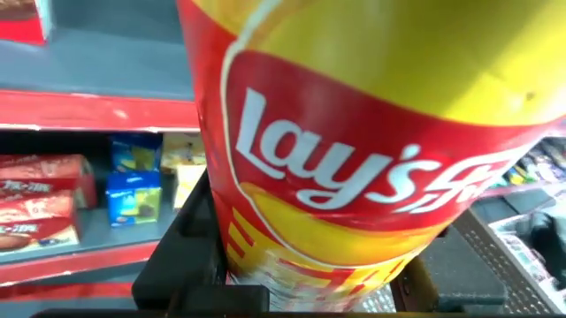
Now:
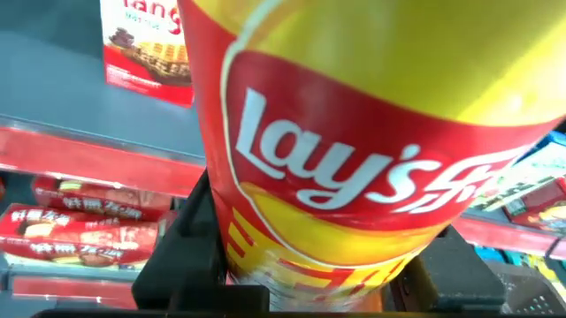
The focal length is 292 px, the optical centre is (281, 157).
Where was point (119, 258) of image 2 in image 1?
[35, 234]
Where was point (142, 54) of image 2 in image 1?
out of view
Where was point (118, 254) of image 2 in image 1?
[32, 230]
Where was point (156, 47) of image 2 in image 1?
out of view
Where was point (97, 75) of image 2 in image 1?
out of view
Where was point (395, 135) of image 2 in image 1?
on the gripper
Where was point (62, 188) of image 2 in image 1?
out of view
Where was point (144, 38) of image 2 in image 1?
out of view
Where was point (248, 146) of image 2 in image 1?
on the gripper
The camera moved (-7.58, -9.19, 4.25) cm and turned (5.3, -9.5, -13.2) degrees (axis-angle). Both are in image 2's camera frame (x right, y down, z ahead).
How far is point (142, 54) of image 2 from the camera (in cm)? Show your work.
Same point in image 1: out of view, so can't triangulate
Estimated depth ~ 29.2 cm
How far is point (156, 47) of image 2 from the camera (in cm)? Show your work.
Same point in image 1: out of view, so can't triangulate
Estimated depth ~ 28.7 cm
